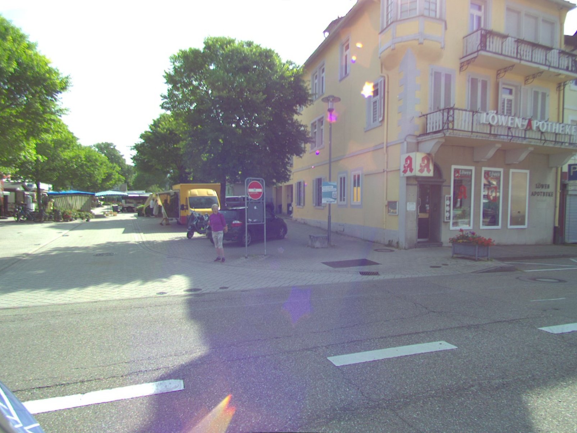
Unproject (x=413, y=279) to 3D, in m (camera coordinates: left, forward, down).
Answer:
(-3.17, 9.12, 1.54)

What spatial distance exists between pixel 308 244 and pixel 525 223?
966cm

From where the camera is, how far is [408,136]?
526 inches

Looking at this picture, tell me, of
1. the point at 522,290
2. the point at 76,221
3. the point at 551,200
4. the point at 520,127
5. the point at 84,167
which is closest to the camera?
the point at 522,290

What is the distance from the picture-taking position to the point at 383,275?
966cm

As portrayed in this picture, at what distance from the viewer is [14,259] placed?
482 inches

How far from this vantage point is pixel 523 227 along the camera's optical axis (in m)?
15.8

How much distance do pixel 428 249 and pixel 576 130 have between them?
8132 mm

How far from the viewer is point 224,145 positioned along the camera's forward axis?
1789cm

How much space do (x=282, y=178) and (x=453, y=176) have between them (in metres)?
8.78

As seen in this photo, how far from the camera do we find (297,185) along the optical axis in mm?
26200

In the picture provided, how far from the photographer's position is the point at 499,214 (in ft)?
50.0

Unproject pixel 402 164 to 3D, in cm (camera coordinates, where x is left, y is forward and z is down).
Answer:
(-414, 1302, -182)

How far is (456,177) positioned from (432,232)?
7.73 feet

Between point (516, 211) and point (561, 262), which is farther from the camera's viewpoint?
point (516, 211)

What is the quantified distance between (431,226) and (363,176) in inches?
174

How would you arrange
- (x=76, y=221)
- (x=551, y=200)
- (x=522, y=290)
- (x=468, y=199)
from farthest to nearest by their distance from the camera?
(x=76, y=221) → (x=551, y=200) → (x=468, y=199) → (x=522, y=290)

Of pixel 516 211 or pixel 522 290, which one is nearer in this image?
pixel 522 290

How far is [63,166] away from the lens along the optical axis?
28089 millimetres

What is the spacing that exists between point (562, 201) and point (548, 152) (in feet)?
9.91

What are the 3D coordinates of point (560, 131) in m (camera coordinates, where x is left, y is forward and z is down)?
(-10.69, 14.15, -3.23)

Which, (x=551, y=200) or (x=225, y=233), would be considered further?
(x=551, y=200)

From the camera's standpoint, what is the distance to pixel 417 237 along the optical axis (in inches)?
538
